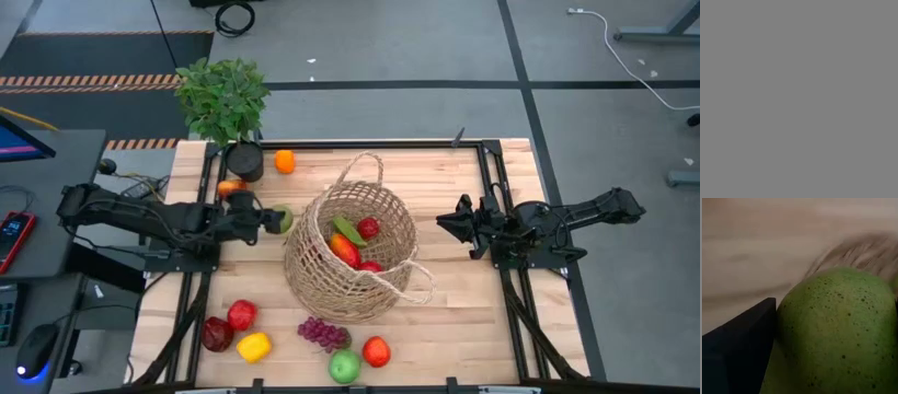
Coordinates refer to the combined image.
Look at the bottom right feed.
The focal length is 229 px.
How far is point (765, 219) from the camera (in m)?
0.27
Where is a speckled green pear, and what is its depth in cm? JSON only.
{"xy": [837, 330], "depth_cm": 8.3}
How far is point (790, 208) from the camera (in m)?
0.30
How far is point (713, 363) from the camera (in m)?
0.05
